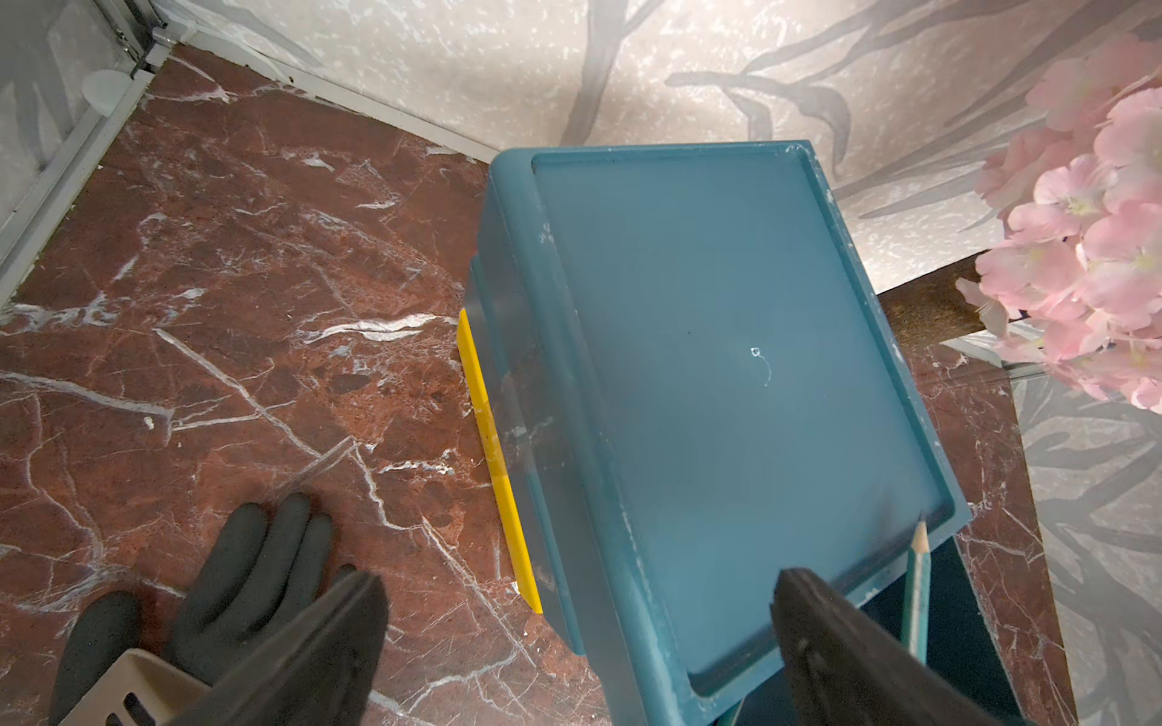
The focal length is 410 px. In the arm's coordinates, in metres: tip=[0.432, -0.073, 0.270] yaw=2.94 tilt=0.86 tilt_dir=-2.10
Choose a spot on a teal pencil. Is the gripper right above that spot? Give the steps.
Teal pencil: at (917, 581)
Going straight down, the gripper lands at: (465, 533)
Error right in the picture ≈ 0.171 m
Error up in the picture ≈ -0.011 m
Picture right, in the arm's axes = (cos(yaw), sin(yaw)) = (cos(2.94), sin(2.94)) = (-0.980, 0.200)
Picture up, in the arm's axes = (-sin(yaw), cos(yaw)) = (-0.200, -0.980)
Move = error right · picture right + error up · picture up = 0.171 · (-0.980, 0.200) + (-0.011) · (-0.200, -0.980) = (-0.165, 0.045) m
Target = tip + move = (0.432, -0.073) + (-0.165, 0.045) = (0.267, -0.028) m
Distance to move = √((-0.165)² + 0.045²) = 0.171 m
Lined up (within 0.02 m)? 0.171 ≥ 0.02, so no
